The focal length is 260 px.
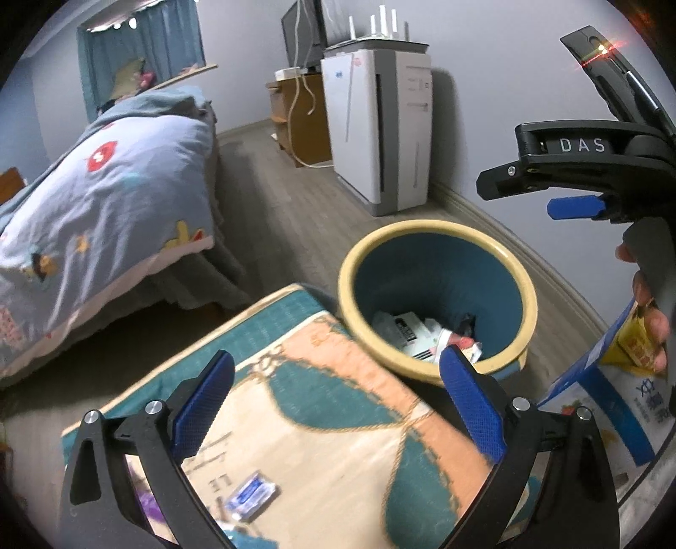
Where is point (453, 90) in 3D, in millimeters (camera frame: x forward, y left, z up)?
(599, -362, 595)

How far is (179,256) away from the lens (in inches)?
14.12

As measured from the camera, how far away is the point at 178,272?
44.1 centimetres

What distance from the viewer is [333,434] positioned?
218mm

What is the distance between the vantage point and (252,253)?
2.642 ft

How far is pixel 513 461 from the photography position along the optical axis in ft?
0.14

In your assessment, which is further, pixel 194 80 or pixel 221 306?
pixel 194 80

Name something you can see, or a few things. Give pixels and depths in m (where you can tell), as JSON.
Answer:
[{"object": "wrapper", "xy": [252, 496]}, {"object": "rug", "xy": [338, 422], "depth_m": 0.226}]

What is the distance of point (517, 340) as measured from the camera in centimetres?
22.9

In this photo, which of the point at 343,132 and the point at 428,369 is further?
the point at 343,132

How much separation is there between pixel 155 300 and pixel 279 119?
1.22 m

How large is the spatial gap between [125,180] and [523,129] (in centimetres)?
46.7

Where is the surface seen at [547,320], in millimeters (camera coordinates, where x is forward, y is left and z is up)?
(515, -550, -109)

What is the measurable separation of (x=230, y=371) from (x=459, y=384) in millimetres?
98

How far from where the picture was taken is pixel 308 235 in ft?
2.77

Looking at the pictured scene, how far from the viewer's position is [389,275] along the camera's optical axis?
41.9cm

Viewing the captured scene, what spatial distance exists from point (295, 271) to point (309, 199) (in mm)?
422

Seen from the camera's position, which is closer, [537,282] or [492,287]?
[492,287]
